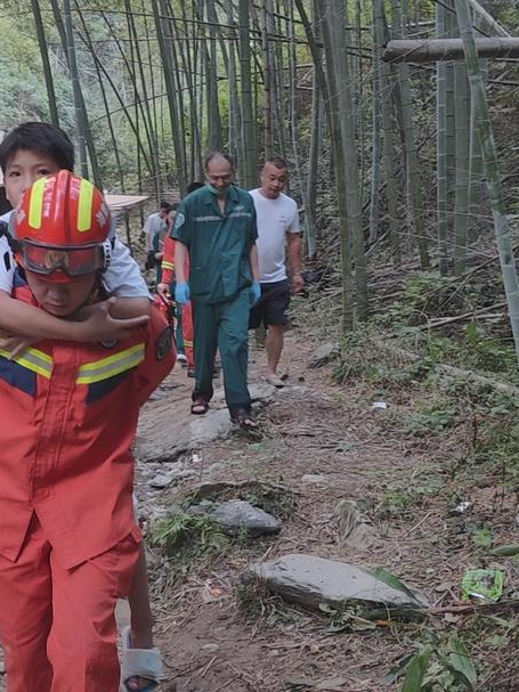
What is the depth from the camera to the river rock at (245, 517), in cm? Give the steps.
Edge pixels: (208, 513), (281, 523)
True size parallel to the image plane ≈ 27.3 cm
Size in pixels = sqrt((281 - 208)^2 + (523 - 513)^2) = 74 px
Focal length ≈ 960 px
Depth = focal length * true size / size in pixels = 960 * 27.3 / 74 = 354.2 cm
